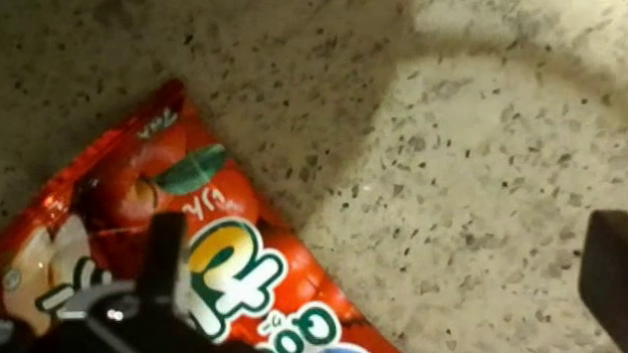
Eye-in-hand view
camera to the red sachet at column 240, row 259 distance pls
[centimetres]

Looks like 23.0 cm.

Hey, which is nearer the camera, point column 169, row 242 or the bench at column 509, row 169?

Closer: point column 169, row 242

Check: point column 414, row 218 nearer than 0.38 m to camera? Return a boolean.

true

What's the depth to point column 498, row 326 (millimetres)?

243 mm or so.

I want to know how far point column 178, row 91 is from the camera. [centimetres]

23.6 cm from the camera.

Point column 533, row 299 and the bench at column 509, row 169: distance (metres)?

Roughly 0.043 m in a straight line.

